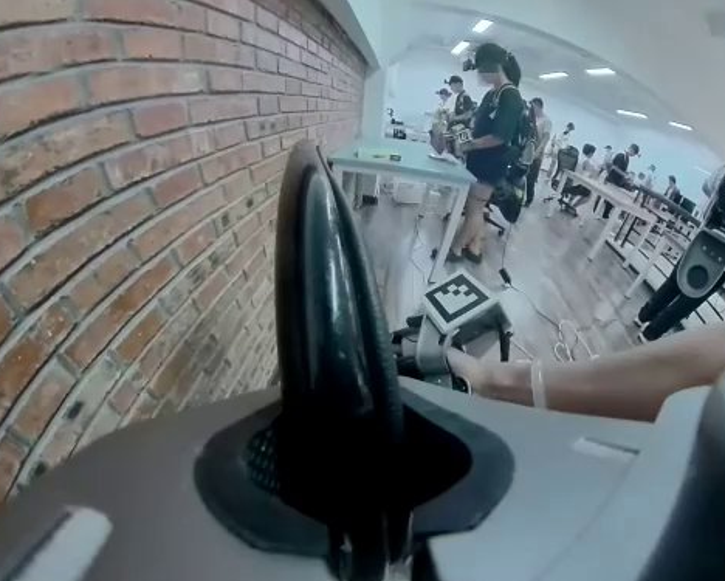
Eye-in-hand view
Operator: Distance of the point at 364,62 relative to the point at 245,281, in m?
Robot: 2.157 metres
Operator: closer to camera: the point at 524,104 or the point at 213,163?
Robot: The point at 213,163
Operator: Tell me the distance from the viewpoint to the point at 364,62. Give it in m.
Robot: 1.481 metres
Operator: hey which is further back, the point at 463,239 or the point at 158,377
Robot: The point at 463,239
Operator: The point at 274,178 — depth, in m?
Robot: 0.647 metres
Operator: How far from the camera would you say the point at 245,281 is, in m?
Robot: 0.609 metres
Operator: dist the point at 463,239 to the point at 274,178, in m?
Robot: 1.518 metres
